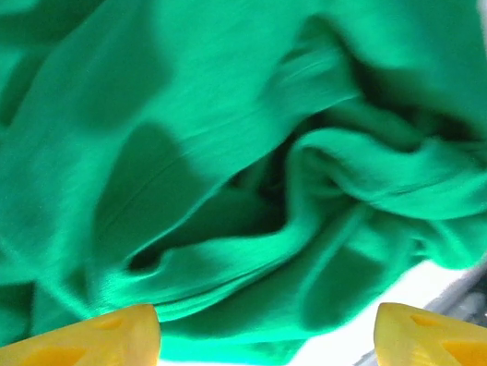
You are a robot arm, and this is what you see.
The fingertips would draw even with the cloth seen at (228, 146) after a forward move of 6.4 cm.
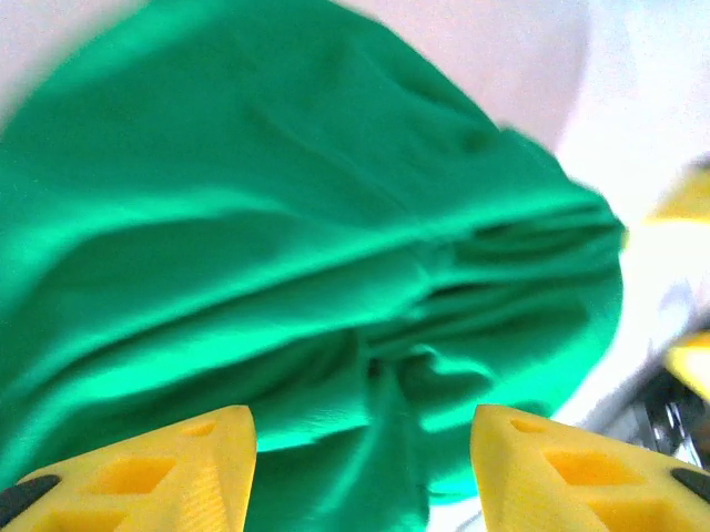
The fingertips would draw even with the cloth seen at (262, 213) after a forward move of 7.7 cm.
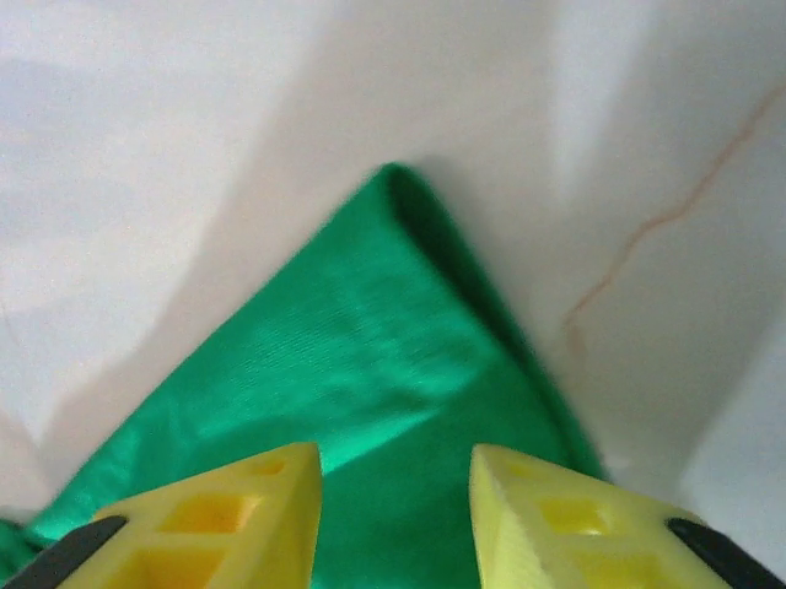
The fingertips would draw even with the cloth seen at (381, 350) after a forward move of 3.2 cm.
